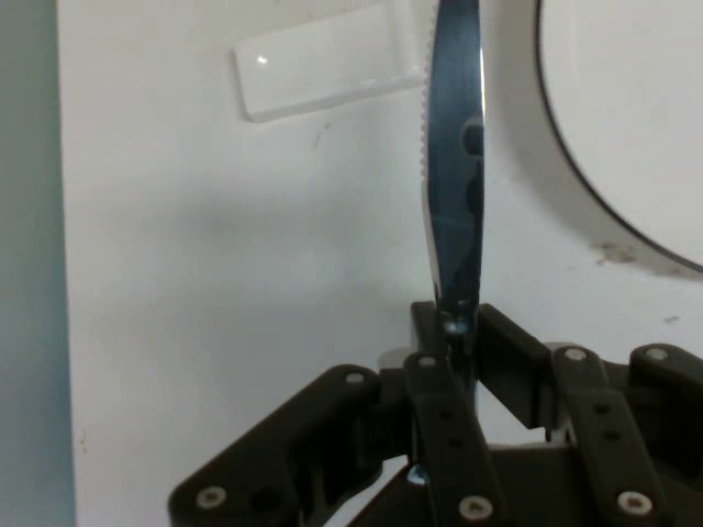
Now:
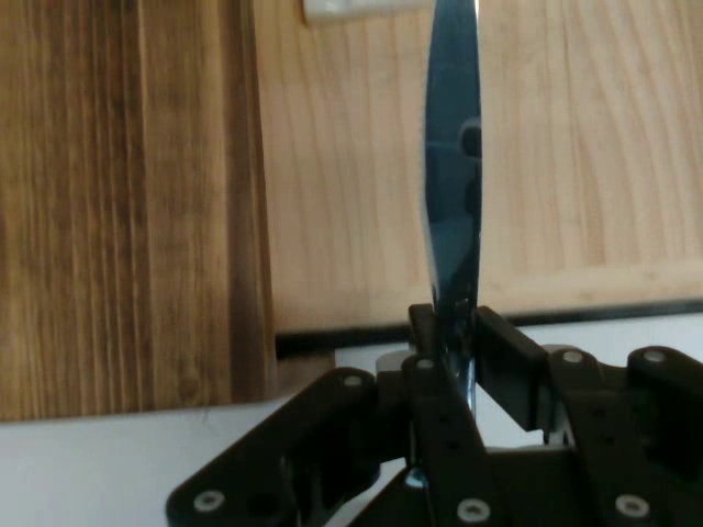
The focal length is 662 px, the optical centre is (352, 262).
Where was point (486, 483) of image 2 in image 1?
on the gripper
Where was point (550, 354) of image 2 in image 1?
on the gripper
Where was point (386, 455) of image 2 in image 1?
moved
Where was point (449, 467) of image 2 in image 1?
on the gripper
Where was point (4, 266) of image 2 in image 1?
out of view
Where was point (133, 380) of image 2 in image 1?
out of view
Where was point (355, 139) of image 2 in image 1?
out of view
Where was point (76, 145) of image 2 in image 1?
out of view
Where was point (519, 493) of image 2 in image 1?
on the gripper
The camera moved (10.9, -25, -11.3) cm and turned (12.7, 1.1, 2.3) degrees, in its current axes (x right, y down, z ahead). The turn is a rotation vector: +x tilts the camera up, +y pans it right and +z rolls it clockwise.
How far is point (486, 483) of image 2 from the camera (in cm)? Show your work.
Same point in image 1: it moves with the camera, so can't triangulate
Estimated depth: about 9.8 cm
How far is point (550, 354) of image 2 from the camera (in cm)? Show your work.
Same point in image 1: it moves with the camera, so can't triangulate
Estimated depth: about 15.2 cm
